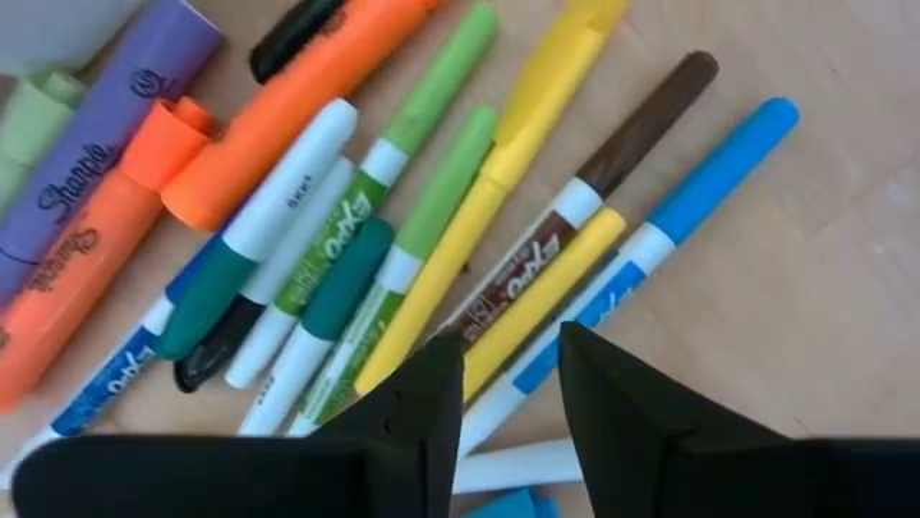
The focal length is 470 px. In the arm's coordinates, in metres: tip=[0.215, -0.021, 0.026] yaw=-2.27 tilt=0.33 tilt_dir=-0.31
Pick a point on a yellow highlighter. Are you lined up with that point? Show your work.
Yellow highlighter: pixel (569, 49)
Going straight down, the gripper lands at: (511, 319)
Gap right in the image ≈ 0.016 m
Gap up in the image ≈ 0.079 m
Image right, in the arm's axes = (cos(yaw), sin(yaw)) = (cos(-2.27), sin(-2.27)) = (-0.644, -0.765)
Image up, in the arm's axes = (-sin(yaw), cos(yaw)) = (0.765, -0.644)
Move = gap right × image right + gap up × image up = 0.016 × (-0.644, -0.765) + 0.079 × (0.765, -0.644) = (0.050, -0.063) m
Goal = tip + move = (0.215, -0.021) + (0.050, -0.063) = (0.265, -0.084) m
Length of the move = √(0.050² + (-0.063)²) = 0.080 m
Lined up (within 0.02 m)? 0.080 ≥ 0.02, so no
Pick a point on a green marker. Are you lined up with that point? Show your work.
Green marker: pixel (446, 189)
Going straight down, the gripper lands at: (511, 319)
Gap right in the image ≈ -0.019 m
Gap up in the image ≈ 0.039 m
Image right, in the arm's axes = (cos(yaw), sin(yaw)) = (cos(-2.27), sin(-2.27)) = (-0.644, -0.765)
Image up, in the arm's axes = (-sin(yaw), cos(yaw)) = (0.765, -0.644)
Move = gap right × image right + gap up × image up = -0.019 × (-0.644, -0.765) + 0.039 × (0.765, -0.644) = (0.042, -0.011) m
Goal = tip + move = (0.215, -0.021) + (0.042, -0.011) = (0.257, -0.032) m
Length of the move = √(0.042² + (-0.011)²) = 0.043 m
Lined up (within 0.02 m)? 0.043 ≥ 0.02, so no
